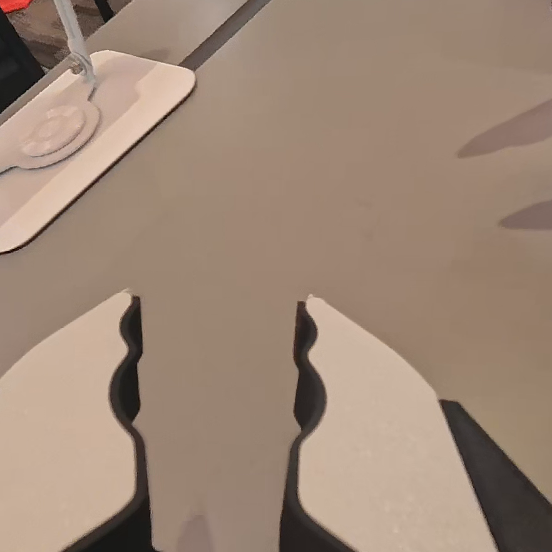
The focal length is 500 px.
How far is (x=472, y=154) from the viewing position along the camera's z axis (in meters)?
0.315

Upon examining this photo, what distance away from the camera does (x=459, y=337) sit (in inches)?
9.56

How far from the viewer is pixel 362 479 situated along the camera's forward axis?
75 millimetres

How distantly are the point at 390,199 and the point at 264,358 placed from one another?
12.1cm

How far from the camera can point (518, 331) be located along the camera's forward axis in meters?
0.239

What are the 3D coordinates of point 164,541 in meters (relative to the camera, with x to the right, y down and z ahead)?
(-0.050, 0.120, 0.207)

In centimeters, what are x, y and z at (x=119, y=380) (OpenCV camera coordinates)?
(-3.0, 2.0, 9.0)

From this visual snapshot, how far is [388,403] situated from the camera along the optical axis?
0.092 m

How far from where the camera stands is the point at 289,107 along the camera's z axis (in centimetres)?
38.9

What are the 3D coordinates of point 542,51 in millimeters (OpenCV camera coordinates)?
(163, -135, 359)

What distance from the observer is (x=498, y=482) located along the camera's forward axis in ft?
0.254

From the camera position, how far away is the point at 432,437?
8.5cm

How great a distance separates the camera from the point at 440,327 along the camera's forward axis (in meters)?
0.248
